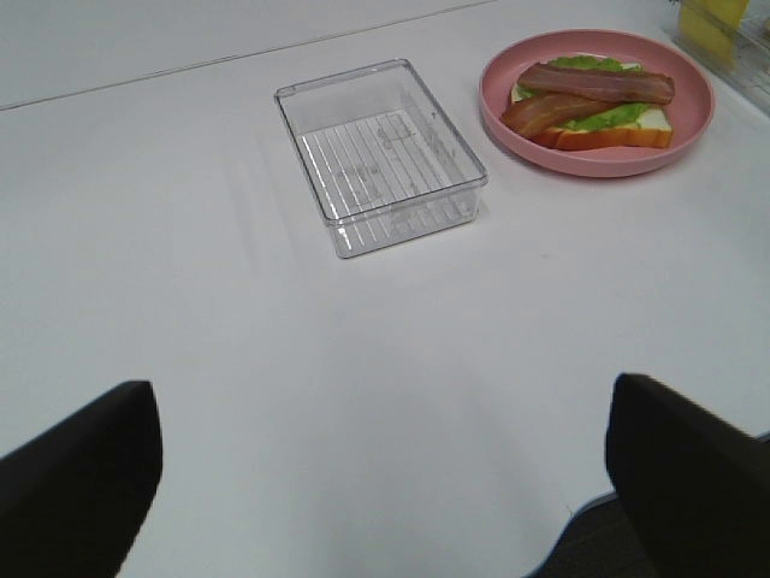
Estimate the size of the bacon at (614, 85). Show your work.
Real span ~ 13.9 cm
Edge pixels: (519, 78), (674, 90)
Span in the image = sqrt((674 - 519)**2 + (90 - 78)**2) = 155 px
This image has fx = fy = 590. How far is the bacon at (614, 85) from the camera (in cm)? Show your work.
Depth = focal length * real span / span in the image = 590 * 13.9 / 155 = 52.9 cm
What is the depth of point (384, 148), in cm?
56.4
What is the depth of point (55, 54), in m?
0.707
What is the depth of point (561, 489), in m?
0.349
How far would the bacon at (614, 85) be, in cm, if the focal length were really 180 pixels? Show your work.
Depth = focal length * real span / span in the image = 180 * 13.9 / 155 = 16.1 cm
